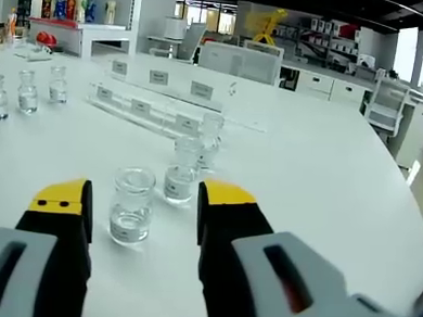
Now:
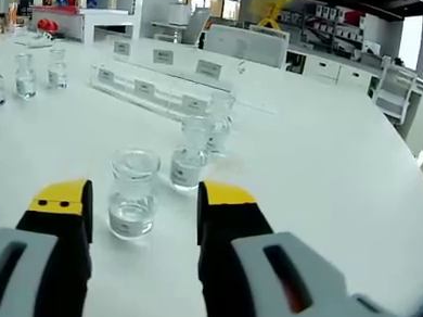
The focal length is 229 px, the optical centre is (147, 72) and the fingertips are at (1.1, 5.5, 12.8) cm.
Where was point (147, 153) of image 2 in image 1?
[144, 171]
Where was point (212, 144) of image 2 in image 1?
[202, 162]
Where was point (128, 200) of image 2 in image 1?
[126, 211]
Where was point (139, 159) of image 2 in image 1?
[138, 176]
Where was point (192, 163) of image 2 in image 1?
[183, 179]
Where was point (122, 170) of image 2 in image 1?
[122, 186]
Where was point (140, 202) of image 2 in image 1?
[137, 213]
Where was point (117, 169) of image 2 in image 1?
[119, 185]
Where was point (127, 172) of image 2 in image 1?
[127, 187]
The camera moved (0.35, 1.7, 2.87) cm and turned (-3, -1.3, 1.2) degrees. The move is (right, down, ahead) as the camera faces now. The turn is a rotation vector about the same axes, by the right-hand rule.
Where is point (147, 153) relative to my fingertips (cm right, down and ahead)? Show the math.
In image 1: (144, 171)
Lens distortion: small
Corrected for the turn = (144, 171) rotated by (3, 1.3, -1.2) degrees = (151, 157)
Disparity in x = 151 − 147 = 4 px, too small to triangulate
Depth ≈ 17.8 cm
Right of the camera ≈ -0.1 cm
Down from the camera ≈ 6.7 cm
From the fingertips = (right, down, depth) − fingertips = (-0.1, 6.7, 17.8) − (1.1, 5.5, 12.8) = (-1.2, 1.2, 5.0) cm
If I closed now, would that point be between the fingertips? no
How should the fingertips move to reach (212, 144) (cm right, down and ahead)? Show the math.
In image 1: (202, 162)
Lens distortion: small
Corrected for the turn = (202, 162) rotated by (3, 1.3, -1.2) degrees = (208, 148)
Disparity in x = 208 − 212 = -4 px, too small to triangulate
Depth ≈ 32.0 cm
Right of the camera ≈ 9.6 cm
Down from the camera ≈ 10.9 cm
From the fingertips = (right, down, depth) − fingertips = (9.6, 10.9, 32.0) − (1.1, 5.5, 12.8) = (8.5, 5.4, 19.2) cm
If I closed now, would that point be between the fingertips? no
